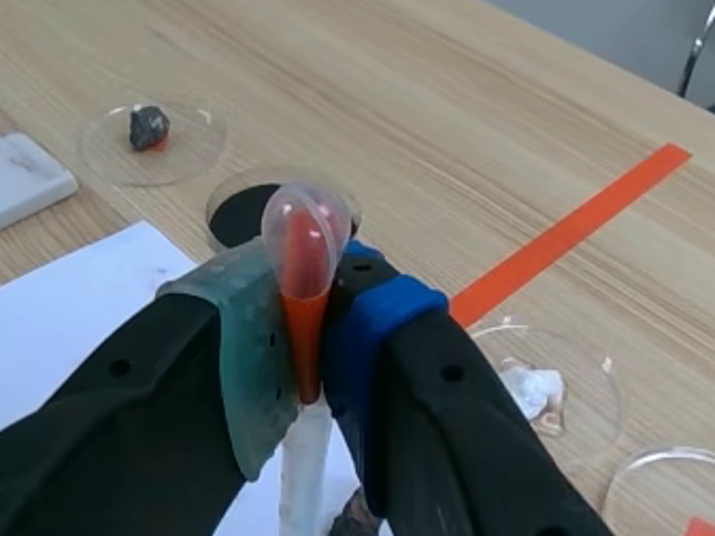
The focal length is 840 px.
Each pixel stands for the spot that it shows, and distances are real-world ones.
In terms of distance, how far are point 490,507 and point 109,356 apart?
0.140 ft

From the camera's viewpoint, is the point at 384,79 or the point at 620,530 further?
the point at 384,79

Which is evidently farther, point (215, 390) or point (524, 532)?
point (215, 390)

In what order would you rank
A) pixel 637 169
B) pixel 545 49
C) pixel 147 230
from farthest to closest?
pixel 545 49 > pixel 637 169 > pixel 147 230

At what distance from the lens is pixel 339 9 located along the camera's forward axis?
697mm

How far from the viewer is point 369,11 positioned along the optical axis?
69.7cm

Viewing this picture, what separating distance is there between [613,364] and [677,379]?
34 millimetres

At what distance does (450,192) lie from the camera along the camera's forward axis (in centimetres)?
53.0

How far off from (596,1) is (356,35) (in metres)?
0.69

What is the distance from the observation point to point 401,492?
9.8cm

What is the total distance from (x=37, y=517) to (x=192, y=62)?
0.59m

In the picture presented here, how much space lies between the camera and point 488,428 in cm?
7.8

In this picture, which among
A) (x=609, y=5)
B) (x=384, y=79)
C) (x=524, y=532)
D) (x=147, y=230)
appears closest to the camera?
(x=524, y=532)

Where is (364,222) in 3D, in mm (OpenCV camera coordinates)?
(5, -28, 506)

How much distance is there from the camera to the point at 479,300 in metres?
0.46

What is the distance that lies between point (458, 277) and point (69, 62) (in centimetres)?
33.6

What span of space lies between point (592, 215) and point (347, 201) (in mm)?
155

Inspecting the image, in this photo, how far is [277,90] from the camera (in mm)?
603

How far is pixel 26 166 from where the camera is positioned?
50.3 cm

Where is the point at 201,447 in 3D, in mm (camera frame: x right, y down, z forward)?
(-17, 20, 94)

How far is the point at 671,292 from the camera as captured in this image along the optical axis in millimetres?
478

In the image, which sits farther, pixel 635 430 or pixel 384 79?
pixel 384 79

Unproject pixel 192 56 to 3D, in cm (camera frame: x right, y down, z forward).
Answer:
(-12.4, -15.9, 62.9)
